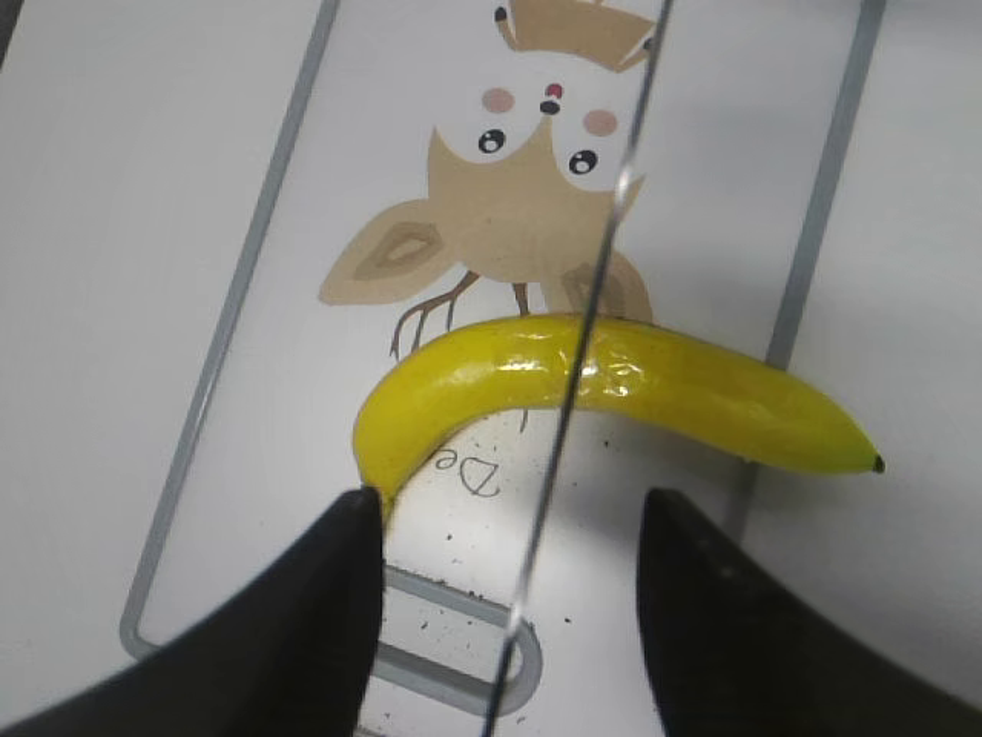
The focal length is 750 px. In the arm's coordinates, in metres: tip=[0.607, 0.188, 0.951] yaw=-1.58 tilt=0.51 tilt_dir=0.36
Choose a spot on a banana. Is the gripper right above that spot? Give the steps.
Banana: at (652, 375)
Where the gripper would land: (591, 483)
Error right in the image ≈ 0.023 m
Error up in the image ≈ 0.039 m
Image right, in the arm's axes = (cos(yaw), sin(yaw)) = (cos(-1.58), sin(-1.58)) = (-0.009, -1.000)
Image up, in the arm's axes = (-sin(yaw), cos(yaw)) = (1.000, -0.009)
Move = error right · image right + error up · image up = 0.023 · (-0.009, -1.000) + 0.039 · (1.000, -0.009) = (0.039, -0.023) m
Target = tip + move = (0.607, 0.188) + (0.039, -0.023) = (0.646, 0.165) m
Distance to move = √(0.039² + (-0.023)²) = 0.045 m
Lined up (within 0.02 m)? 0.045 ≥ 0.02, so no
